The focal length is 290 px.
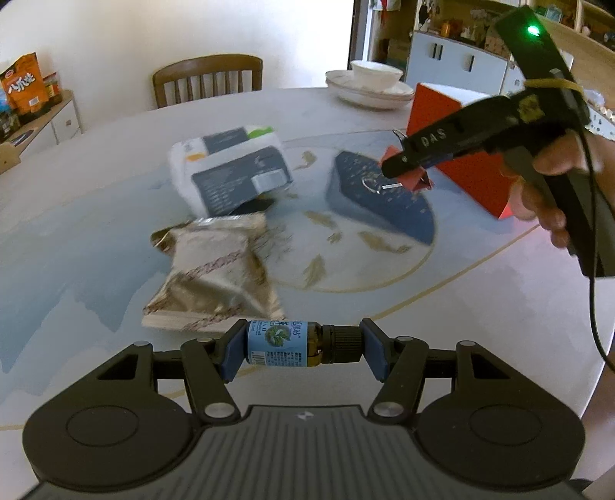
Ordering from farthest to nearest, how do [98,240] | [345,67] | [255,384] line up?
[345,67], [98,240], [255,384]

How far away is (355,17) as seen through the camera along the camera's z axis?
2.27 metres

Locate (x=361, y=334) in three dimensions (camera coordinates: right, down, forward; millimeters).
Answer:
(27, 36, 130)

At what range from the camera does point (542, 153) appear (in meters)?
0.12

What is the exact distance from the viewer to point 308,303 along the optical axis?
215 mm

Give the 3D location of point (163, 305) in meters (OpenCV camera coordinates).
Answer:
(-0.096, 0.033, 0.176)

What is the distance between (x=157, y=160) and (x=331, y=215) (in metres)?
0.27

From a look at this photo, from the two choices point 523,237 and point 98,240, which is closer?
point 98,240

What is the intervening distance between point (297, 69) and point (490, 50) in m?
1.64

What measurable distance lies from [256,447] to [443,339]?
19.2cm

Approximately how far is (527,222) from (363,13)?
3.17 meters

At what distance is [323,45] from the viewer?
3.617 ft

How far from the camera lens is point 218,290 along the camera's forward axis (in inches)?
7.27

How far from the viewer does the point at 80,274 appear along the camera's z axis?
8.47 inches

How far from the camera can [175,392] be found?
0.16 metres

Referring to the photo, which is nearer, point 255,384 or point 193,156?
point 255,384

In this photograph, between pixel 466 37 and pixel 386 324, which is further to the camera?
pixel 466 37

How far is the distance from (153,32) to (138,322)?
3.890 ft

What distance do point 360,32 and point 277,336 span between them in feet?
11.13

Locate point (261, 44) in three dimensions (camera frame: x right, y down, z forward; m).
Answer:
(-0.188, -0.922, 0.998)

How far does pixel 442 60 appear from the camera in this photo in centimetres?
178.5

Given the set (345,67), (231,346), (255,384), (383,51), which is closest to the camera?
(231,346)

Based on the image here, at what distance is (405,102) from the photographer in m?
0.51
